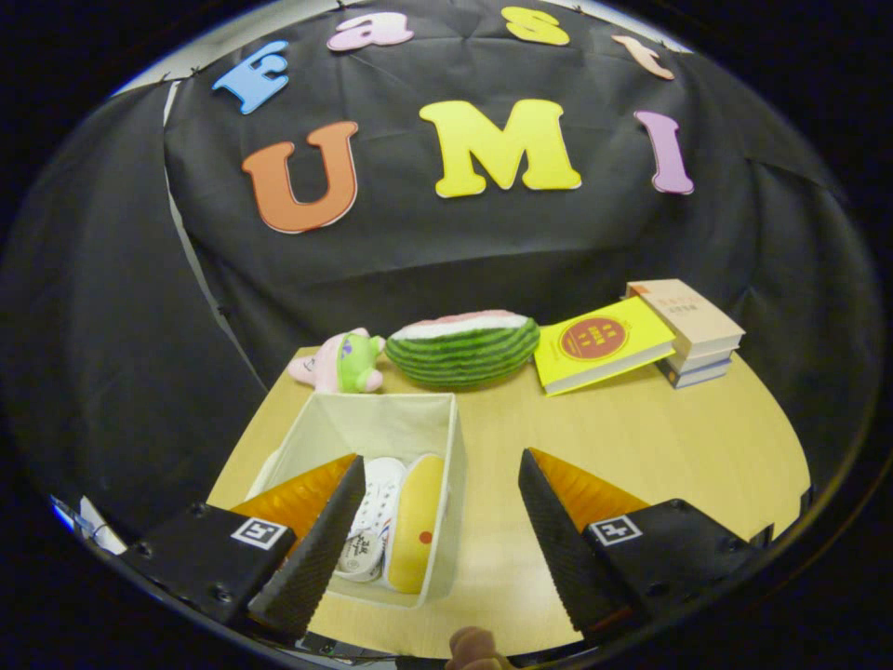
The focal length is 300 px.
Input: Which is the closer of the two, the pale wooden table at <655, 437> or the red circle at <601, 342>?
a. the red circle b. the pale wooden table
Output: b.
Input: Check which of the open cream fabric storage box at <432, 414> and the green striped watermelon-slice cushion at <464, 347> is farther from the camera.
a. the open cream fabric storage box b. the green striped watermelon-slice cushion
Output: b.
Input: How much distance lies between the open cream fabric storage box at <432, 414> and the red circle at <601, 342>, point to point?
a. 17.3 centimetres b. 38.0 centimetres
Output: b.
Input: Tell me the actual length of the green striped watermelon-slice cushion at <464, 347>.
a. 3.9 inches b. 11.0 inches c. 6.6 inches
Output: b.
